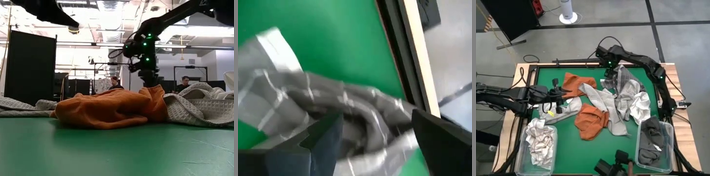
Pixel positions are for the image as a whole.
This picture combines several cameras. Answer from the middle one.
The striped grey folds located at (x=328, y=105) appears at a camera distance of 146 mm.
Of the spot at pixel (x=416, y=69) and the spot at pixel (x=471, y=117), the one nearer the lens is the spot at pixel (x=416, y=69).
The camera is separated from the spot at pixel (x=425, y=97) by 193 mm.
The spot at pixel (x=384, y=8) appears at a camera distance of 157 mm.
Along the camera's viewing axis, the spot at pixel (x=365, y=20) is 162 mm out.
